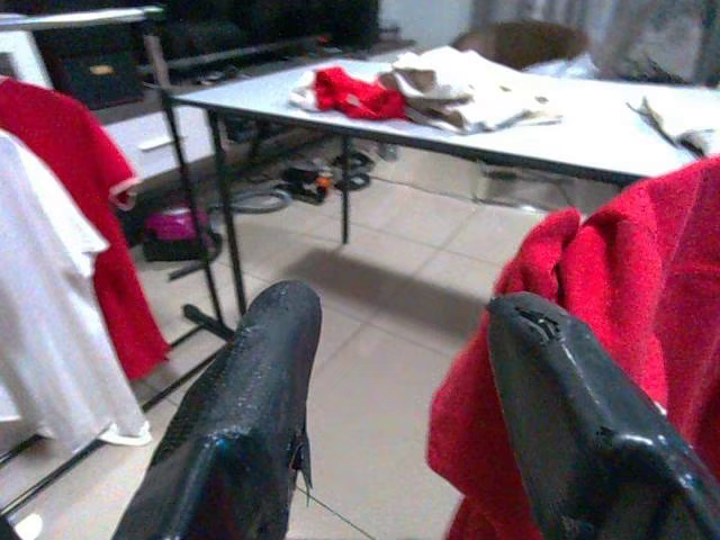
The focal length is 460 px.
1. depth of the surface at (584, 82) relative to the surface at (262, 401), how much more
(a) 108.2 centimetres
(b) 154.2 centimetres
a
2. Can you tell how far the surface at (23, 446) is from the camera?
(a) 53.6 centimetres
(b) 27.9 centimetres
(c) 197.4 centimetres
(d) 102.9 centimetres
d
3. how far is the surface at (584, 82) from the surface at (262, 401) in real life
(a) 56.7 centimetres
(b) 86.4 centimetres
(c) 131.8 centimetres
c
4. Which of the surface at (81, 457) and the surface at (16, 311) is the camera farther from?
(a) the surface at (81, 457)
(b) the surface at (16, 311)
a
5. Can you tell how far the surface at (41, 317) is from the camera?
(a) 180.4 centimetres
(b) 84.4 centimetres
b
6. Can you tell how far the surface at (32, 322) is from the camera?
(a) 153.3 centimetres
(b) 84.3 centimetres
b
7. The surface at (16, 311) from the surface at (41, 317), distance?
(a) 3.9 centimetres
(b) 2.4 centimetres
a
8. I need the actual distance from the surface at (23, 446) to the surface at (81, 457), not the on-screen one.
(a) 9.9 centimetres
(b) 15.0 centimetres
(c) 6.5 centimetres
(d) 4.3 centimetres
b
